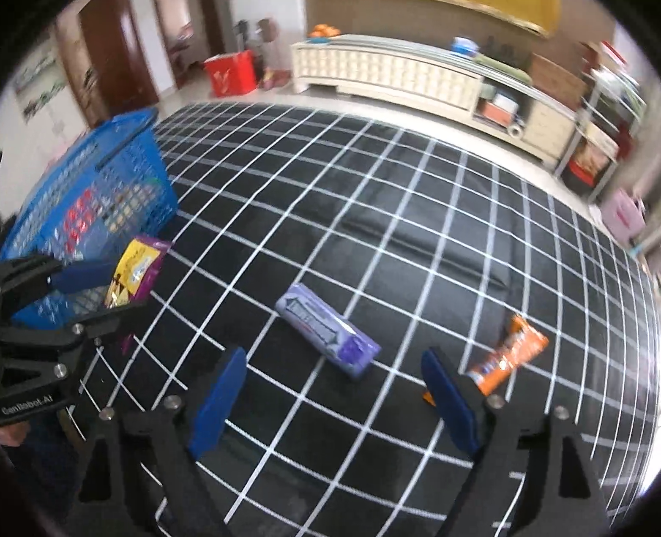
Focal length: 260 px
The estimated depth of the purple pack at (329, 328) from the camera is 0.172 m.
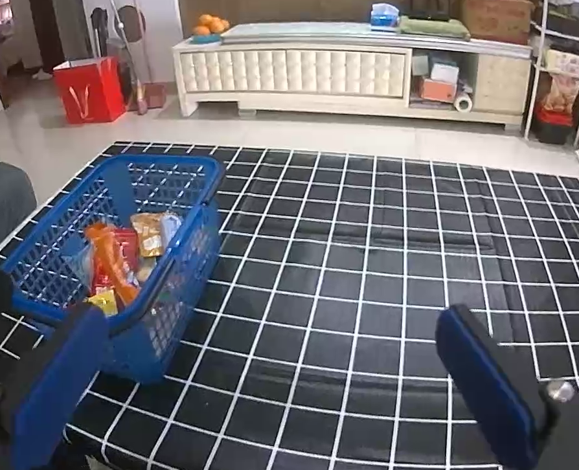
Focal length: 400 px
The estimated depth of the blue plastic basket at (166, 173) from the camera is 0.480 m.
